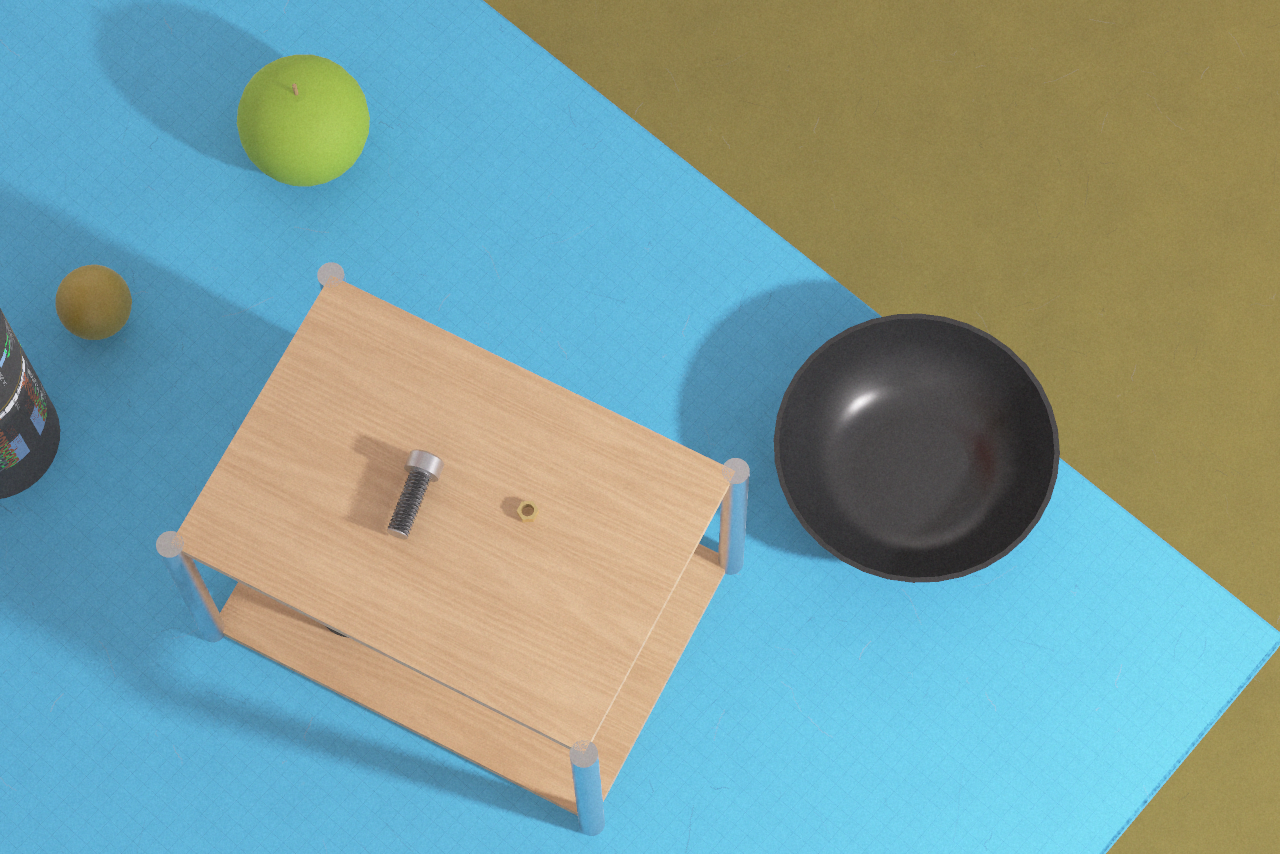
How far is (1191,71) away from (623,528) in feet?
3.803

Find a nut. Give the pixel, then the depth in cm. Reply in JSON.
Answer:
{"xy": [525, 505], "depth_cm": 156.2}

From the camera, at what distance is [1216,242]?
251.1 cm

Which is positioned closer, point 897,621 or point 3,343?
point 3,343

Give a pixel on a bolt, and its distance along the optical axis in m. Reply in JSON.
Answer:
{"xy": [414, 490], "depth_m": 1.554}

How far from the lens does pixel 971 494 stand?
67.90 inches

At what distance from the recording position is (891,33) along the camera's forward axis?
8.461 ft

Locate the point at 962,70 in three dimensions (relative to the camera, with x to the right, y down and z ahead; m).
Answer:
(0.268, -0.296, 2.567)

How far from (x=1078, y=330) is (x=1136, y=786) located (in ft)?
2.832

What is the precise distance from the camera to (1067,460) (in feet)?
8.035

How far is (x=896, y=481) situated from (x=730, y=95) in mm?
890

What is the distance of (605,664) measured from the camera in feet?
5.042

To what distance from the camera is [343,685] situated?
168.9cm

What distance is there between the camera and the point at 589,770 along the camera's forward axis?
152.7 centimetres

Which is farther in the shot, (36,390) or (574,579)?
(36,390)

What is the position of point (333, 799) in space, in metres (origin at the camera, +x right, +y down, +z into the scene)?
(-0.166, 0.202, 1.674)

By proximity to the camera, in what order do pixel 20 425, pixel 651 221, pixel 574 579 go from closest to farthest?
pixel 574 579 → pixel 20 425 → pixel 651 221

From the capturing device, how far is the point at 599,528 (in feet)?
5.121

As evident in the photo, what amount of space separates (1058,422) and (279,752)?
957 mm
